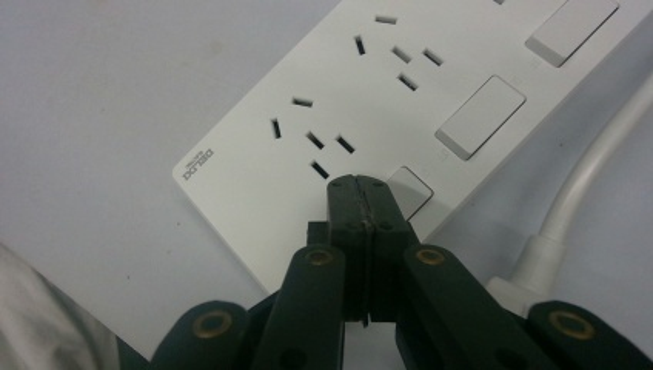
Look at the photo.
- Work out whether the point at (134,304) or the point at (632,290) is the more distant one.
- the point at (134,304)
- Work out whether the point at (415,165) or the point at (168,218) is the more distant one.
- the point at (168,218)
- Camera distance of the point at (265,182)?
- ~4.8in
